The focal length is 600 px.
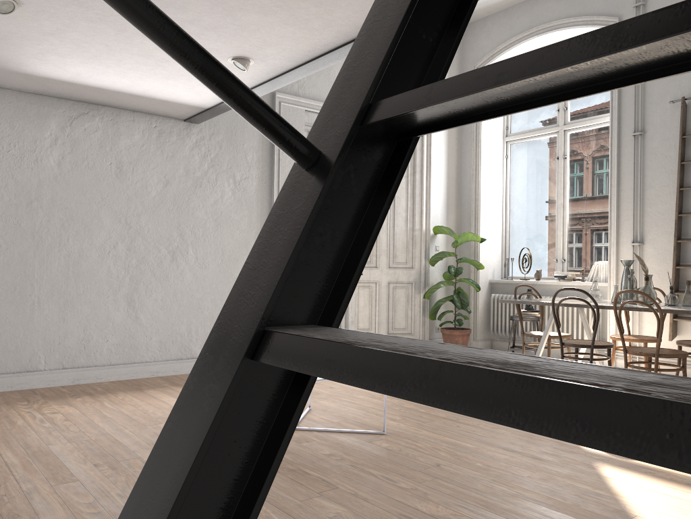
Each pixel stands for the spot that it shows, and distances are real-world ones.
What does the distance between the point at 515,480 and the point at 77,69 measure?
13.1ft

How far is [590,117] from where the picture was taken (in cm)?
727

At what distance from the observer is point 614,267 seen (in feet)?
21.2

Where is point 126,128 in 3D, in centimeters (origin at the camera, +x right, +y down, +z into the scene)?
(-201, -124, 549)

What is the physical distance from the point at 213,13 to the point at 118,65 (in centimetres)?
126

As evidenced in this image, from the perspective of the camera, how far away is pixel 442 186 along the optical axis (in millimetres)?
8046

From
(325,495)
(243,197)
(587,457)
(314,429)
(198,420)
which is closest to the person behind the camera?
(198,420)

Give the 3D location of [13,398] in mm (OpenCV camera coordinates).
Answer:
(-2557, 1029, 4614)

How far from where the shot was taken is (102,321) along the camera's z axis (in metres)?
5.36

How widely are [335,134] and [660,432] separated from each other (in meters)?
0.42

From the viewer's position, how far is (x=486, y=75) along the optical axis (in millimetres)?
464

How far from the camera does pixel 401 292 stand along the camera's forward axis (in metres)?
7.77

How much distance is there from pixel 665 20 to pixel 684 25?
0.02 m

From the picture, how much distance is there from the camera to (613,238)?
21.3 ft

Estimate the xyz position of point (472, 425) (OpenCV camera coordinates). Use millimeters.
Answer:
(850, 1079, 4022)

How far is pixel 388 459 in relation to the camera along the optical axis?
10.7 ft

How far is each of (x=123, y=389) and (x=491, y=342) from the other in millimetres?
4910

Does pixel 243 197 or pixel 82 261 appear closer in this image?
pixel 82 261

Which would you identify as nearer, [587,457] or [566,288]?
[587,457]

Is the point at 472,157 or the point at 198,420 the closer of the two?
the point at 198,420

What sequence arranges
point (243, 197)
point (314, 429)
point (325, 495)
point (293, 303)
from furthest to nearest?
point (243, 197)
point (314, 429)
point (325, 495)
point (293, 303)

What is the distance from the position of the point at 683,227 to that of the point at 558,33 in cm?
282

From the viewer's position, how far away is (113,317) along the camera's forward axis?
542cm
